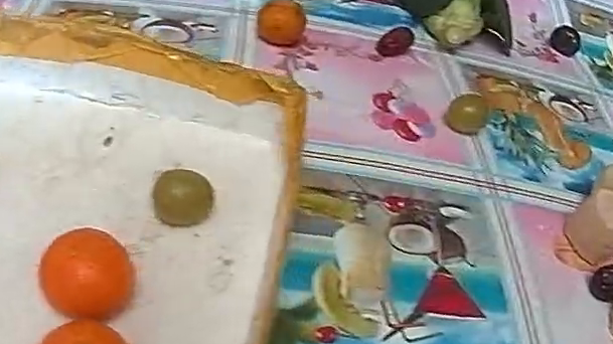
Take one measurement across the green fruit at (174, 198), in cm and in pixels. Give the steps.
Actual size ≈ 2.7 cm
Edges: (151, 198), (214, 198)
Size in pixels = 214 - 151 = 63 px
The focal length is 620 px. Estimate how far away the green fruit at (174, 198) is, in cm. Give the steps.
Distance from the camera = focal length × actual size / size in pixels = 620 × 2.7 / 63 = 26.6 cm
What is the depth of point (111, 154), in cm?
29.2
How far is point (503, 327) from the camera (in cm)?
25.3
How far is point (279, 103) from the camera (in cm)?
28.9
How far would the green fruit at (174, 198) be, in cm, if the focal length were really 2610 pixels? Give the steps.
Distance from the camera = focal length × actual size / size in pixels = 2610 × 2.7 / 63 = 111.9 cm
